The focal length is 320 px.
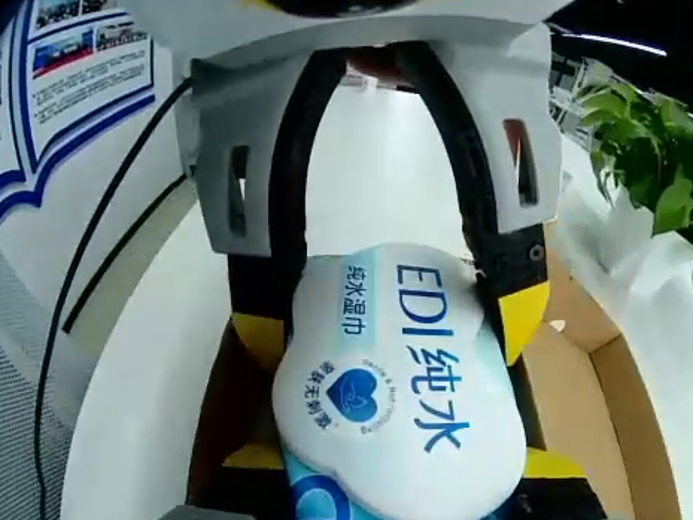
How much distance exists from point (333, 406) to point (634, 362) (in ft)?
0.871

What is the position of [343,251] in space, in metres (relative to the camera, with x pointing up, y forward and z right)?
(0.010, 0.342, -0.003)

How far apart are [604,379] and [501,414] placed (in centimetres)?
22.3

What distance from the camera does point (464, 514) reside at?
0.054 metres

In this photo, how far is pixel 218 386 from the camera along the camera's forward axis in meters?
0.127

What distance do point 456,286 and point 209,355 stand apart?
21.0 centimetres

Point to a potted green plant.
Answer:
(674, 184)

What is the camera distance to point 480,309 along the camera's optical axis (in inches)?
4.17

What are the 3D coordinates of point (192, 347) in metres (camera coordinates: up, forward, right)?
(-0.069, 0.239, -0.134)

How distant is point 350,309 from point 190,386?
0.606 ft

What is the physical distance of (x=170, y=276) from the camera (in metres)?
0.303

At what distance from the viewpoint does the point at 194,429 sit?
185 millimetres

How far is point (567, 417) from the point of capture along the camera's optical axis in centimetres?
13.1

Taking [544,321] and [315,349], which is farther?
[544,321]

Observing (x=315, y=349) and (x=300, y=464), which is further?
(x=315, y=349)

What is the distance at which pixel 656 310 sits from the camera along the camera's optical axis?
29.7cm

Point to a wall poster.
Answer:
[63, 64]

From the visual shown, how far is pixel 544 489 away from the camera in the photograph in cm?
5.4

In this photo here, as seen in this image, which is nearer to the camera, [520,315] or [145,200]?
[520,315]
